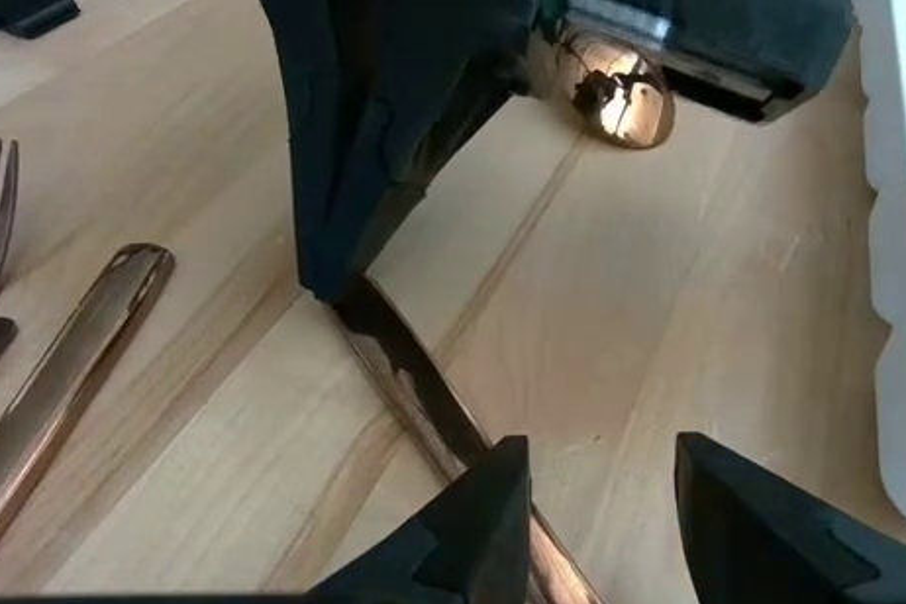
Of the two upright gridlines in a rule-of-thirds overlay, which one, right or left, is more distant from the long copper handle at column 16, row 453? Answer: Right
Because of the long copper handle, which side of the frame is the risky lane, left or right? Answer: Left
